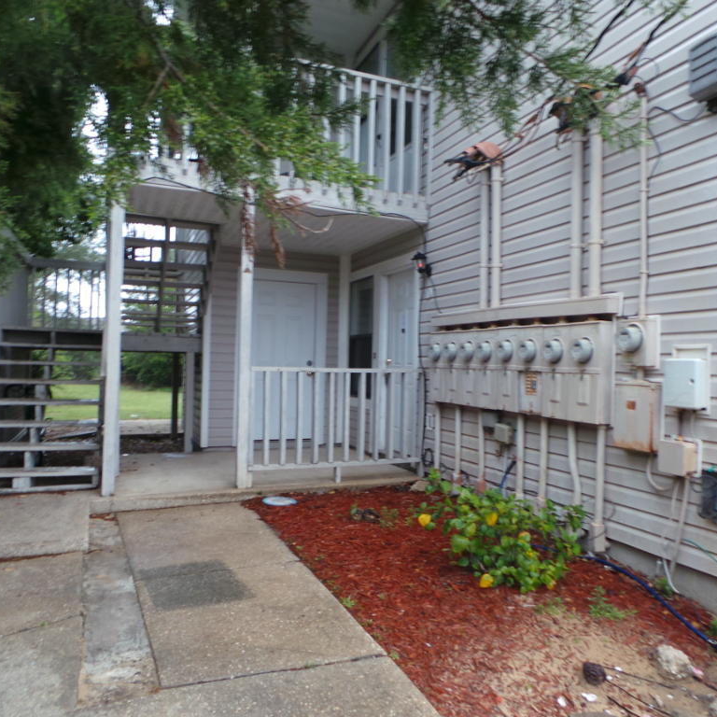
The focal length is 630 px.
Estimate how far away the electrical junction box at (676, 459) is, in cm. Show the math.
Edge pixels: (656, 457), (702, 457)
True span: about 24.4 cm
Span in the image = 702 - 656 = 46 px
Distance from the camera = focal length * true span / span in the image = 630 * 24.4 / 46 = 334.2 cm
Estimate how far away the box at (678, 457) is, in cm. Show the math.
Edge pixels: (656, 457), (701, 457)
True span: about 23.9 cm
Span in the image = 701 - 656 = 45 px
Distance from the camera = focal length * true span / span in the image = 630 * 23.9 / 45 = 334.6 cm
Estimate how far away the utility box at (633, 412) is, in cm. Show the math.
Edge pixels: (636, 379), (636, 452)
True span: about 42.3 cm
Span in the image = 452 - 379 = 73 px
Distance from the camera = focal length * true span / span in the image = 630 * 42.3 / 73 = 365.1 cm
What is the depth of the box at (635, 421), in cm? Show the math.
Edge pixels: (635, 379), (635, 452)
True span: about 42.3 cm
Span in the image = 452 - 379 = 73 px
Distance from the camera = focal length * true span / span in the image = 630 * 42.3 / 73 = 365.1 cm
